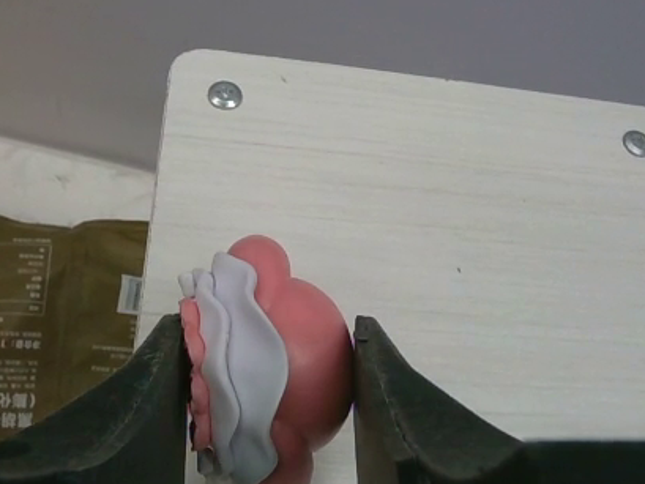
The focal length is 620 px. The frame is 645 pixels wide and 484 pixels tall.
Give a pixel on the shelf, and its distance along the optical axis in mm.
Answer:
(486, 232), 213 mm

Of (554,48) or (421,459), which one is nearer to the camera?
(421,459)

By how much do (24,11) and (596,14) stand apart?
37.9cm

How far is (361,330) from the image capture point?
0.129 meters

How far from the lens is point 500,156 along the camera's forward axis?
22.8 cm

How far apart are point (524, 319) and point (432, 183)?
0.180 feet

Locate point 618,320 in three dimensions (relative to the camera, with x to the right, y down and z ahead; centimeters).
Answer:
(9.9, 2.6, 20.9)

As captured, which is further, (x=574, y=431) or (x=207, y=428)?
(x=574, y=431)

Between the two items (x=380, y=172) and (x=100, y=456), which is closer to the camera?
(x=100, y=456)

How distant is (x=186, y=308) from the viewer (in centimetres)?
12.4

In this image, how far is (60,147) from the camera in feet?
1.897

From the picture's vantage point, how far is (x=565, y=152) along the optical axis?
23.5 centimetres

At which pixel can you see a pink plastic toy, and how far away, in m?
(313, 360), 0.123 m

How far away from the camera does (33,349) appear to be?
448 mm

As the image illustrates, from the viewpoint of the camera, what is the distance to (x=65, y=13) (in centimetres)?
42.6

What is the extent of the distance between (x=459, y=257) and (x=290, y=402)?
0.339 ft

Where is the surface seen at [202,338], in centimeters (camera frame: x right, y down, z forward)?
(-2.3, 1.9, 12.1)

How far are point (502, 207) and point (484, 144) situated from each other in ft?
0.085

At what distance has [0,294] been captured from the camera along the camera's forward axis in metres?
0.443
